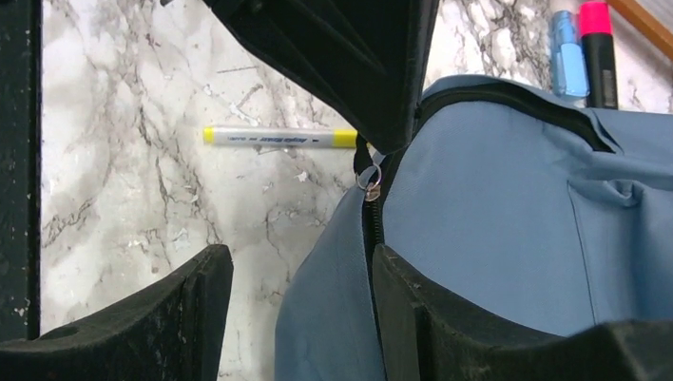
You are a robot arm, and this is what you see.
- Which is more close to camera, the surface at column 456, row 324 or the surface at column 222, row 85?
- the surface at column 456, row 324
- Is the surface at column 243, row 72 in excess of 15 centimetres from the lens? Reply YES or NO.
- YES
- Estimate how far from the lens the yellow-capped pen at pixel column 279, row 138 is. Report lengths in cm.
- 29.6 centimetres
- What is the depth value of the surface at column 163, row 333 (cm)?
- 7.9 centimetres
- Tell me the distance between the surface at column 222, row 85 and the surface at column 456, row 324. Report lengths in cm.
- 27.4 centimetres
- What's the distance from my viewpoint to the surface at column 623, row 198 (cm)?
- 27.5 centimetres
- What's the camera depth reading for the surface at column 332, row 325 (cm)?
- 18.9 centimetres
